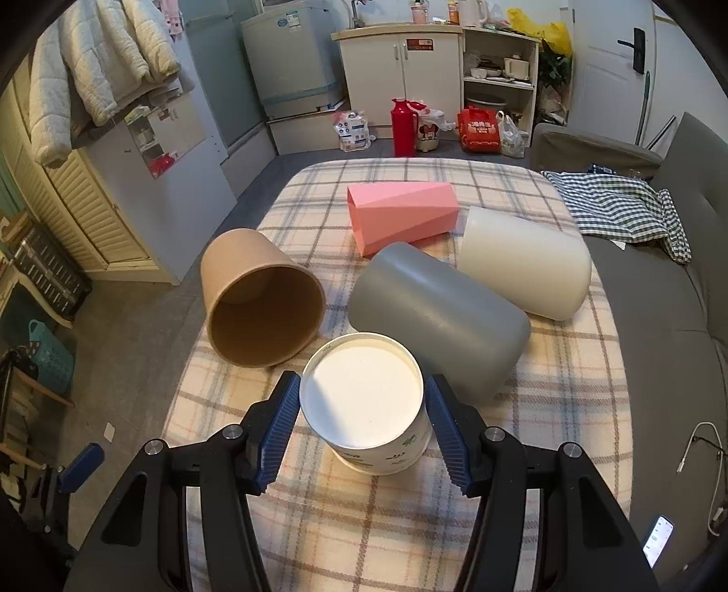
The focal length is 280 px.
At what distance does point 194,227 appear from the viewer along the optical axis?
3.735 feet

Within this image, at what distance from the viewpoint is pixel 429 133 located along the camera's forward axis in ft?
4.407

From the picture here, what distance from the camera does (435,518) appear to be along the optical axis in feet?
0.447

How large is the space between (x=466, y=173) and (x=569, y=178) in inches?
23.12

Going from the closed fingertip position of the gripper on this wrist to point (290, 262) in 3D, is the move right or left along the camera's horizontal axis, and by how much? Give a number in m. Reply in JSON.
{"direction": "left", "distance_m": 0.048}

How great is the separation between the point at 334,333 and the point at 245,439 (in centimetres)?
15.6

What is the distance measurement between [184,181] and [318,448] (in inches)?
52.89

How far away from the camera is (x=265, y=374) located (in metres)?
0.212

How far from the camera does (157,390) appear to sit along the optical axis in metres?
0.788

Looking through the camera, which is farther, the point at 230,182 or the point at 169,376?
the point at 230,182

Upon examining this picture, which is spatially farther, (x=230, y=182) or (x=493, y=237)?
(x=230, y=182)

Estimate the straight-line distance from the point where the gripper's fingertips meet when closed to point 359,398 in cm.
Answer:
1.6

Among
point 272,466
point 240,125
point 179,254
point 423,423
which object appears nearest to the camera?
point 272,466

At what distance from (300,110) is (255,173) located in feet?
1.688

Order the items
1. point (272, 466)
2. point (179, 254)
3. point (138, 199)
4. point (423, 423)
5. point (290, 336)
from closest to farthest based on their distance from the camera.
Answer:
point (272, 466) → point (423, 423) → point (290, 336) → point (138, 199) → point (179, 254)

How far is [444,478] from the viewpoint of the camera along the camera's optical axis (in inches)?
5.97

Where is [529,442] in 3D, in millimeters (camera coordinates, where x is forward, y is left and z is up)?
(152, -114, -95)

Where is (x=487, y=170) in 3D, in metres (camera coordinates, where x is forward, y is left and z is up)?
(0.344, -0.178, 0.195)

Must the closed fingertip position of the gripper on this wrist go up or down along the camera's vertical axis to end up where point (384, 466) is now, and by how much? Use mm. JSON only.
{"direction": "down", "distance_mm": 50}

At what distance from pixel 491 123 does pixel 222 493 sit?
182.1 centimetres

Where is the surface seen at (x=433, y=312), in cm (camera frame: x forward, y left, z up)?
(15.0, -3.8, -0.4)

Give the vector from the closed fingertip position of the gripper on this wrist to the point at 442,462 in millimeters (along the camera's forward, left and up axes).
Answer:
(29, -50, -66)

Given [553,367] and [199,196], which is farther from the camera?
[199,196]

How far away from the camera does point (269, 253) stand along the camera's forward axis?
17.8 centimetres

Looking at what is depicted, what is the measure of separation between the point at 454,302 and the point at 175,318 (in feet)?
3.867

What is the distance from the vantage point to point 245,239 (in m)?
0.198

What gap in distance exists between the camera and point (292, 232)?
31.0 centimetres
